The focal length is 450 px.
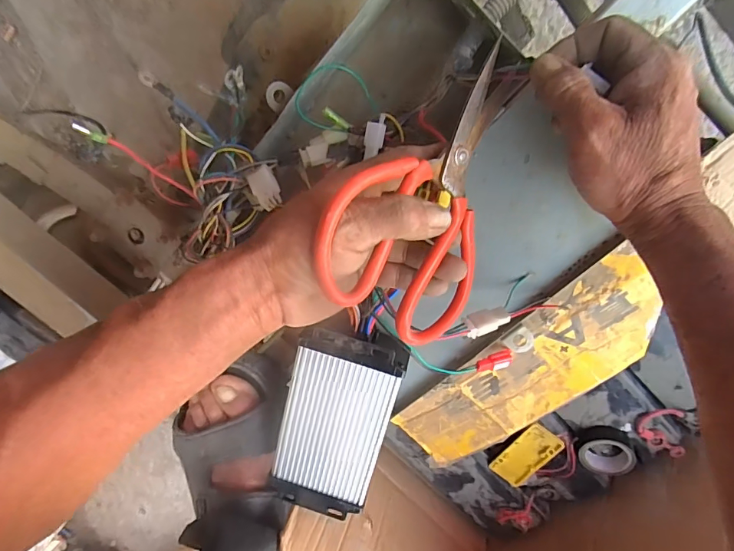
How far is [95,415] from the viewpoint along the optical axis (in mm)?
230

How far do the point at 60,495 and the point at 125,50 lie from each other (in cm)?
92.2

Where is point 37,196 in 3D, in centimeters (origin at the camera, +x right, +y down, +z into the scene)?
(-46.5, -11.2, 64.6)

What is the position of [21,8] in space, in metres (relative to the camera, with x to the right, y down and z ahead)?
(-0.678, -0.525, 0.899)

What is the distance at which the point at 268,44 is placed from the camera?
1.648 ft

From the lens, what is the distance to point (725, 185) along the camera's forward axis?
0.328 m

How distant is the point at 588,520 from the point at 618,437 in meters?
0.116

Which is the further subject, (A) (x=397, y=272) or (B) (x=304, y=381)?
(B) (x=304, y=381)

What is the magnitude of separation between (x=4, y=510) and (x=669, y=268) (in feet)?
1.159

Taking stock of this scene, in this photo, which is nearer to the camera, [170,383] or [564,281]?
[170,383]

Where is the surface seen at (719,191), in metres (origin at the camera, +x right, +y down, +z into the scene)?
(0.265, -0.063, 0.329)

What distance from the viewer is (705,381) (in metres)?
0.224

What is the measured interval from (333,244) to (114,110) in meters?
0.875

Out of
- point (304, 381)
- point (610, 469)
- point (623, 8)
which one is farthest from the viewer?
point (610, 469)

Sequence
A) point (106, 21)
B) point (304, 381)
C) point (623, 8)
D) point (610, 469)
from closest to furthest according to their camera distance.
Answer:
point (623, 8) → point (304, 381) → point (610, 469) → point (106, 21)

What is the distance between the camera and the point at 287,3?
501mm

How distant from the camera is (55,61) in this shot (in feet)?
2.921

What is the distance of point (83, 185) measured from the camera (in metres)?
0.601

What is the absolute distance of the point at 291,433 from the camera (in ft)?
1.281

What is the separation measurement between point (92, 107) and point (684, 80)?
98.9 centimetres

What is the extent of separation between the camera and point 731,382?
0.209 m

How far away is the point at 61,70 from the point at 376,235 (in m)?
0.960
